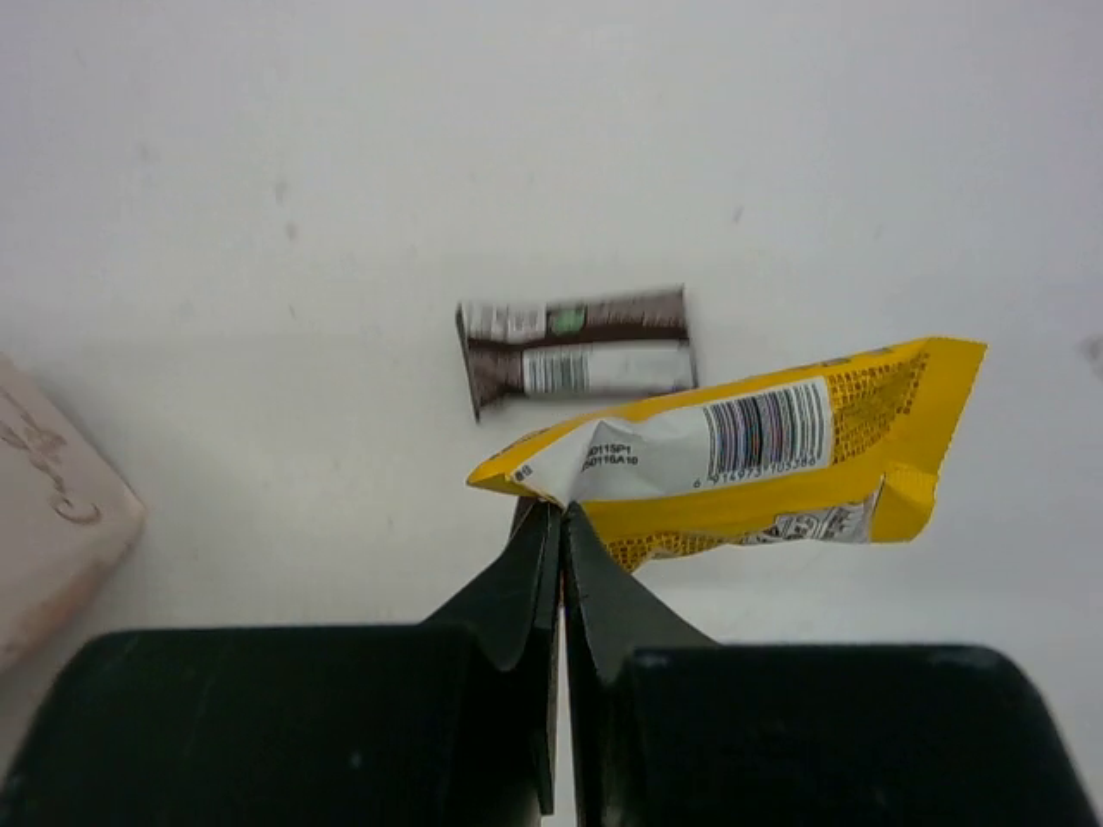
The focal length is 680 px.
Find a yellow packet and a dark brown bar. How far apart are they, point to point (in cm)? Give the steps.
Yellow packet: pixel (767, 452), depth ≈ 14.0 cm
Dark brown bar: pixel (578, 345), depth ≈ 33.3 cm
Offset in the image plane ≈ 5.7 cm
Depth offset = 33.3 − 14.0 = 19.3 cm
Distance = √(offset in the image plane² + depth offset²) = √(5.7² + 19.3²) = 20.1 cm
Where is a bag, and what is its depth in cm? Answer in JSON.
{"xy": [52, 500], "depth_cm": 29.6}
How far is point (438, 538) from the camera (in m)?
0.336
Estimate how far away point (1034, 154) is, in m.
0.368
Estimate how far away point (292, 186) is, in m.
0.383
